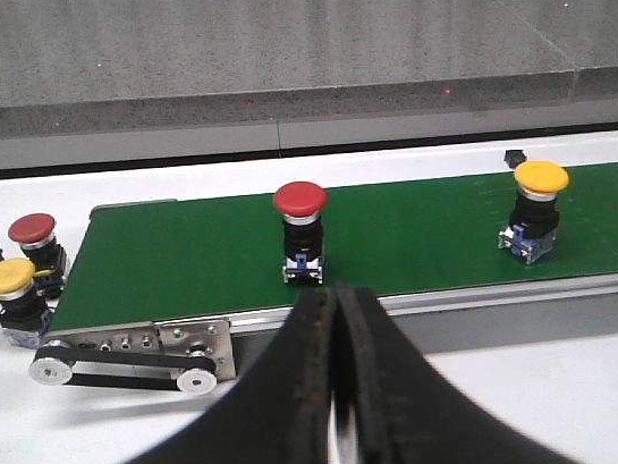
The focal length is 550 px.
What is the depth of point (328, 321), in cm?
10.3
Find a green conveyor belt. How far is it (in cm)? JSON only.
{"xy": [174, 259], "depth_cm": 45.4}
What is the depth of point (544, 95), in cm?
69.1
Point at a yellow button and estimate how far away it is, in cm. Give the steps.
Location: (539, 176)
Opposite edges: (515, 177), (568, 177)
Apparent size = 568 − 515 = 53 px
Physical size ≈ 3.7 cm
Distance = focal length × physical size ÷ apparent size = 550 × 3.7 ÷ 53 = 38.4 cm
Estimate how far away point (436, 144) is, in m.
0.730
